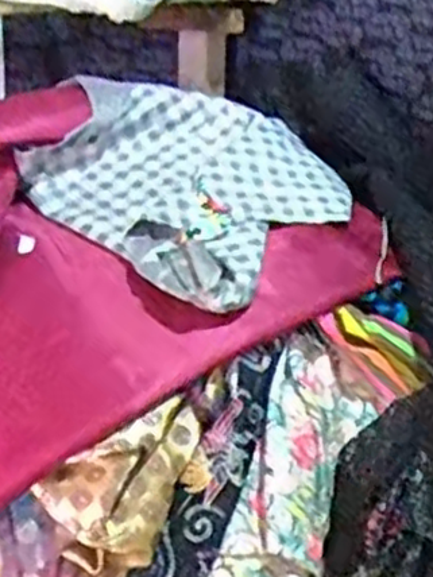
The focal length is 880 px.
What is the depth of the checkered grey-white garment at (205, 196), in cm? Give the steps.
Opposite edges: (73, 77), (306, 224)
Physical size ~ 26.3 cm
Size in pixels = sqrt((306 - 73)**2 + (224 - 77)**2) = 275 px
Depth = focal length * physical size / size in pixels = 880 * 26.3 / 275 = 84.2 cm
